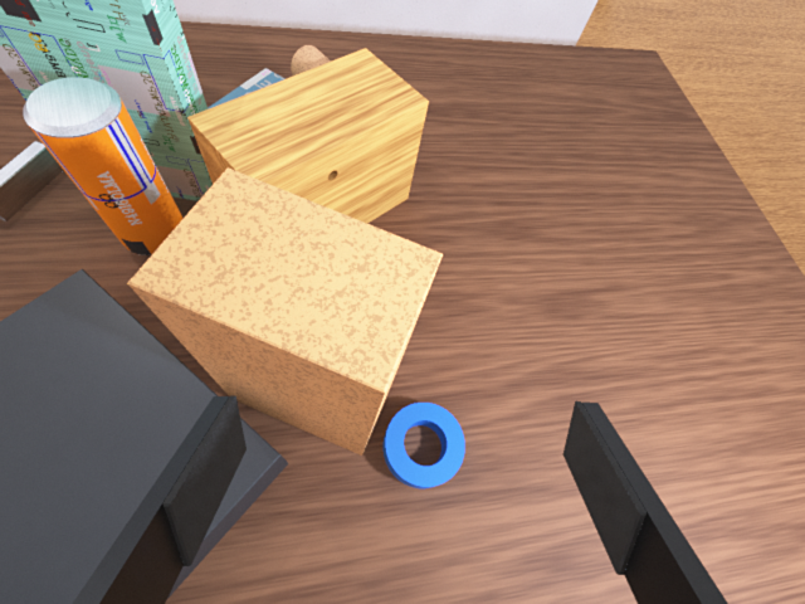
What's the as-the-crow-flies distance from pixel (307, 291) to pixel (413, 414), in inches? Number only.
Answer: 7
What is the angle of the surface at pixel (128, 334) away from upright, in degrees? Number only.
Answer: 90
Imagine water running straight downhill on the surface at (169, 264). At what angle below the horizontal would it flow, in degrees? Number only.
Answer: 0
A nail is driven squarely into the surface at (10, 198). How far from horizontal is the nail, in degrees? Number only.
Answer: 0
